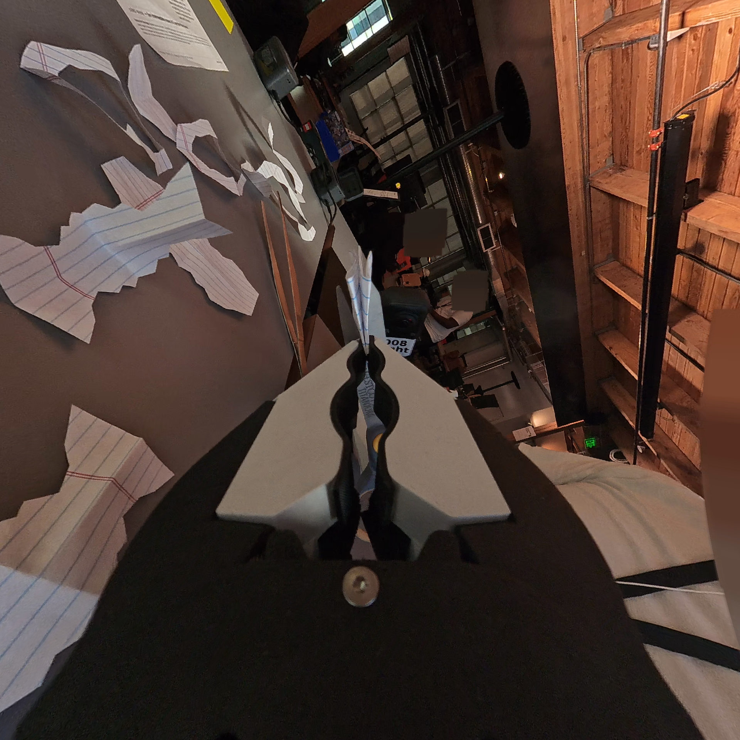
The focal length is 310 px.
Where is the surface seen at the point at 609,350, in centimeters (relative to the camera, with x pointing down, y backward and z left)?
(-30.9, -483.4, -373.0)

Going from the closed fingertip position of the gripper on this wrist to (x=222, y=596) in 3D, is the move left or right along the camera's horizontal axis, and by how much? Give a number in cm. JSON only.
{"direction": "left", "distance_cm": 2.3}

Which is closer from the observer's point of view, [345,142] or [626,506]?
[626,506]

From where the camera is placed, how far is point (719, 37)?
2.09 meters

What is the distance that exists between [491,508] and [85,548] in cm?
13.7

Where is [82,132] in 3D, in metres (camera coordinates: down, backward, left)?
(-0.147, -0.192, 0.177)

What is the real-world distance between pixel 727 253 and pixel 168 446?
415.7cm

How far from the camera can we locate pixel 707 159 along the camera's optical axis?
2.49 m

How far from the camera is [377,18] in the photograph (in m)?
4.73

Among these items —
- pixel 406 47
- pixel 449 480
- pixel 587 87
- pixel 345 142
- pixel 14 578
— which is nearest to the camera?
pixel 449 480

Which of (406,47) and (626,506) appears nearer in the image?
(626,506)

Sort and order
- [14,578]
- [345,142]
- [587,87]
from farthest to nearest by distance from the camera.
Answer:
[587,87] > [345,142] > [14,578]

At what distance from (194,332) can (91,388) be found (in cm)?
7.8

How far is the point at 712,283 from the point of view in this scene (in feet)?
9.55

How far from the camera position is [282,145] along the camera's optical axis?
1.848 ft

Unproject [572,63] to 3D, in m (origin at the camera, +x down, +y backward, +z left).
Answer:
(-2.984, -3.018, -1.973)

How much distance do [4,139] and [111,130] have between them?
0.268 feet

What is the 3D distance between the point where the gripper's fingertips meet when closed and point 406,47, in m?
6.36

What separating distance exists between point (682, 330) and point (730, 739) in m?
4.25

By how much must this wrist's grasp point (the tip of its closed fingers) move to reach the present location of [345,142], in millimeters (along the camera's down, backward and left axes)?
(-2066, -2685, 227)

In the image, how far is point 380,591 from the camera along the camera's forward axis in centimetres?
5.0

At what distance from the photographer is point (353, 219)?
445.5 centimetres

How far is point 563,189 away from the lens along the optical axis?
147.85 inches

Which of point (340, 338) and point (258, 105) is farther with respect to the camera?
point (258, 105)

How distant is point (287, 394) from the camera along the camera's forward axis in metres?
0.10

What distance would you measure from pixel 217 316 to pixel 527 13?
437.6 centimetres

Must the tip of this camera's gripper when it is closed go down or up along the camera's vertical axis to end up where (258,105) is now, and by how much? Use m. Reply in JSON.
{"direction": "up", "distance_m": 0.434}
